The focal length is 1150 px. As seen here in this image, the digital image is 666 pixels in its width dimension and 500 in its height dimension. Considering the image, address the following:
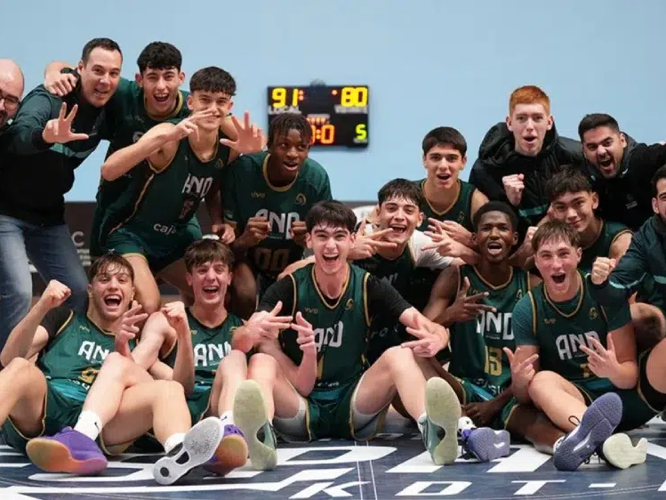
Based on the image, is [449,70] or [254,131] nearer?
[254,131]

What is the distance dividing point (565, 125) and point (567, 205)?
25.3 feet

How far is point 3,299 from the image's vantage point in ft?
19.6

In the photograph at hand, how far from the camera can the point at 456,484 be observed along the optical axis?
4568 millimetres

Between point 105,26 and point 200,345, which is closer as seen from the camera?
point 200,345

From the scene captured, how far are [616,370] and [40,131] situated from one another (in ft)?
9.47

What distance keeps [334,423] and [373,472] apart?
696mm

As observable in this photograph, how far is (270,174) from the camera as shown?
620 cm

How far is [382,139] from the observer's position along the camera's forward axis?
13421 millimetres

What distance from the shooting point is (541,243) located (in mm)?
5272

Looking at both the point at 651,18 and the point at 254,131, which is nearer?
the point at 254,131

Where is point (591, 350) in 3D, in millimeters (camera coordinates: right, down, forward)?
(1151, 449, 5122)

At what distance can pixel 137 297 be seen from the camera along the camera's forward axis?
5.78 m

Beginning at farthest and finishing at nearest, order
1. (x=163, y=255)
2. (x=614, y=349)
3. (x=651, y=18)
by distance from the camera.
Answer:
(x=651, y=18)
(x=163, y=255)
(x=614, y=349)

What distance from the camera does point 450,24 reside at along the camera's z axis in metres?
13.3

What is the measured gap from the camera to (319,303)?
17.9ft

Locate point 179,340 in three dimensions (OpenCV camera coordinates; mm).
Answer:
(-687, 403, 5122)

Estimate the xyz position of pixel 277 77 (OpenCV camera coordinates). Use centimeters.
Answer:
(-64, -200, 1331)

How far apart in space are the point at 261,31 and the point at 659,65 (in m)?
4.60

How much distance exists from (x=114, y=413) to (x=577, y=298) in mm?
2170

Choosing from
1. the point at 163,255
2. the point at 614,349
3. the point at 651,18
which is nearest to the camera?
the point at 614,349

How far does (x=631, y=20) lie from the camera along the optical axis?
43.3ft

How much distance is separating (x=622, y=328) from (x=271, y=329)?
161cm
